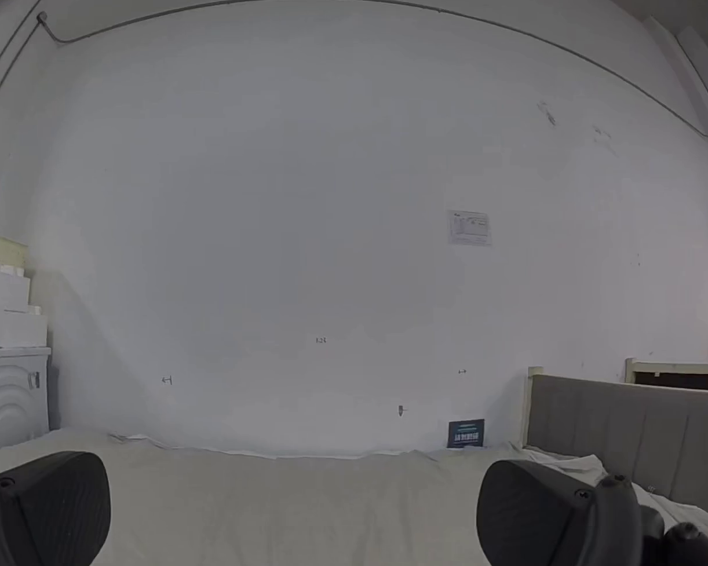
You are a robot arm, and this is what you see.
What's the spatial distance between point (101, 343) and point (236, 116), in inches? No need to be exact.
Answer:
50 in.
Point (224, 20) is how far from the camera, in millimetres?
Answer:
1522 mm.
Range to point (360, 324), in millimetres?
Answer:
1328 mm.
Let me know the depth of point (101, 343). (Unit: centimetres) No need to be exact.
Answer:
115 cm.
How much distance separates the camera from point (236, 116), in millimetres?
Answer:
1409 mm.
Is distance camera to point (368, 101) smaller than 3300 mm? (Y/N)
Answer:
Y.
